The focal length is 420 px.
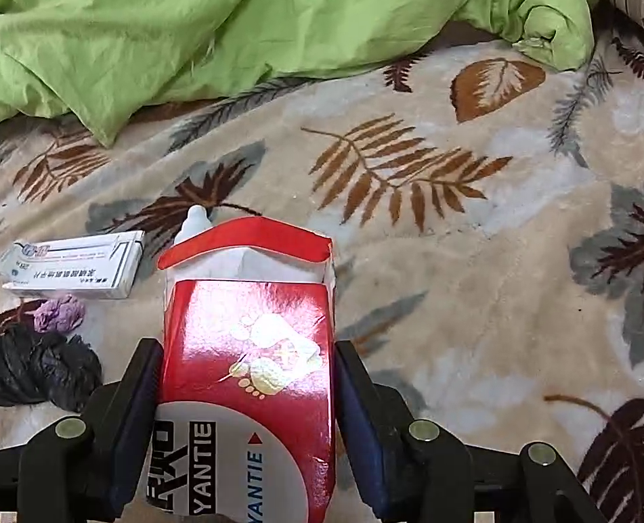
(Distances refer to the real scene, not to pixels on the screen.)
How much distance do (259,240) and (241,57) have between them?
38.6 centimetres

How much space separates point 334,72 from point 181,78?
0.17 m

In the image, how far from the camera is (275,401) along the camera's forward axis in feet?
0.33

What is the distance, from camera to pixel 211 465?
92 millimetres

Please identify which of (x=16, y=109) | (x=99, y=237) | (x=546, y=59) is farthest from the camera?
(x=546, y=59)

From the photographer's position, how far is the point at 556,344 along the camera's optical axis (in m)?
0.19

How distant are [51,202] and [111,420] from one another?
0.34 m

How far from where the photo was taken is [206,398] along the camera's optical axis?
9.7cm

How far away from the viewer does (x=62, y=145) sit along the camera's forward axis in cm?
40.3

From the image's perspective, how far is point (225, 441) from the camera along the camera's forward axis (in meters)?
0.09

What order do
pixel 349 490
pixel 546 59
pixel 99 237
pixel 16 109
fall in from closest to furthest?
pixel 349 490 → pixel 99 237 → pixel 16 109 → pixel 546 59

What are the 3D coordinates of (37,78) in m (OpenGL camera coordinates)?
(-0.304, 0.202, -0.344)

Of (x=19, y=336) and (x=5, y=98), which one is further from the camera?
(x=5, y=98)

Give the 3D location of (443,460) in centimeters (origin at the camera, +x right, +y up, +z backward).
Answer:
(2.6, -3.9, -7.4)

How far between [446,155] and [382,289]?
0.14 metres

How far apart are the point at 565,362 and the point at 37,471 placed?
0.710ft

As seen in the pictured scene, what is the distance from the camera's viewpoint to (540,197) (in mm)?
261

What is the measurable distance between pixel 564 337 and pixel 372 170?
183 mm

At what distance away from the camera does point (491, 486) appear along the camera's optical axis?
7.2cm

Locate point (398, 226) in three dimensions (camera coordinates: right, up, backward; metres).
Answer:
(0.049, 0.021, -0.263)

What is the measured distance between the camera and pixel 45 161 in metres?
0.39

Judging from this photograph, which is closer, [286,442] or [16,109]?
[286,442]

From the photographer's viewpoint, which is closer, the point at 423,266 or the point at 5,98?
the point at 423,266
